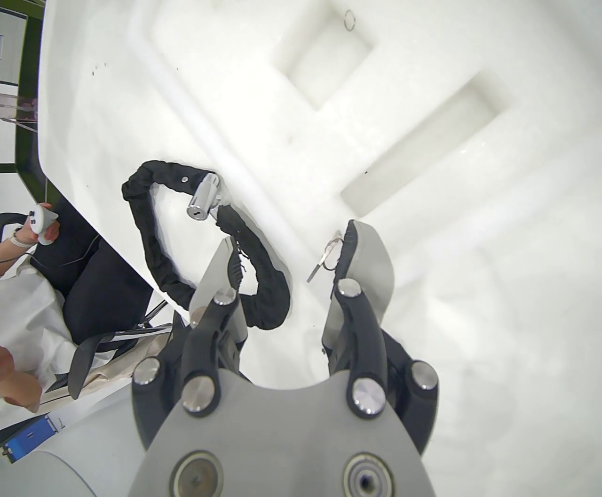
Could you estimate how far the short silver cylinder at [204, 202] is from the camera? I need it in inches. 7.7 in
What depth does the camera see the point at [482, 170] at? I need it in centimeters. 11.1 cm
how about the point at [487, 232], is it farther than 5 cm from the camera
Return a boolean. true
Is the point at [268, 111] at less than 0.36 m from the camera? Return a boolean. true
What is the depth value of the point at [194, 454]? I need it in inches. 1.8 in
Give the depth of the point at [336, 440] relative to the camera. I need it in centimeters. 4.9 cm
